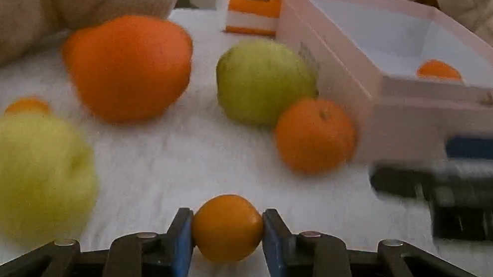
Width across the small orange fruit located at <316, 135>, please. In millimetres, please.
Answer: 47 millimetres
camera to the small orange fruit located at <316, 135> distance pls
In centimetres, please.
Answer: 20.2 centimetres
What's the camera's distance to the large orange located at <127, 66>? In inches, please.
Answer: 8.3 inches
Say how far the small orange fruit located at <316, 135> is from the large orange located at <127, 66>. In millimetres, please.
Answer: 114 millimetres
